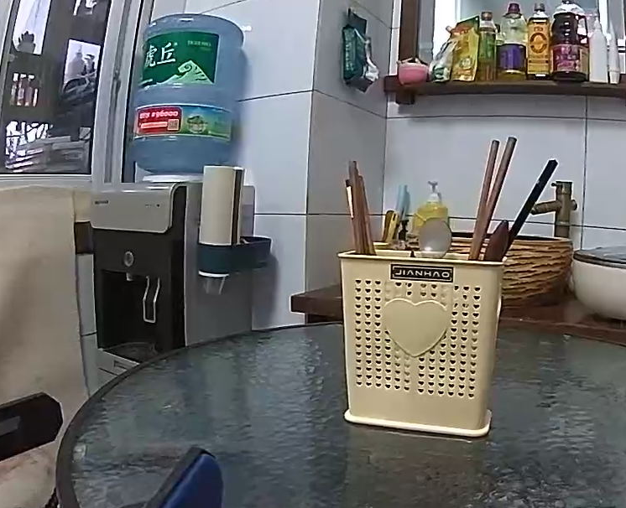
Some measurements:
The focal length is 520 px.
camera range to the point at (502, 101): 1.3 m
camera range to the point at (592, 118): 1.2 m
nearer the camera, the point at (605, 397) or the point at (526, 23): The point at (605, 397)
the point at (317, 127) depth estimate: 1.2 m
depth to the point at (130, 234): 1.1 m
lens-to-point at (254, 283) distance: 1.3 m
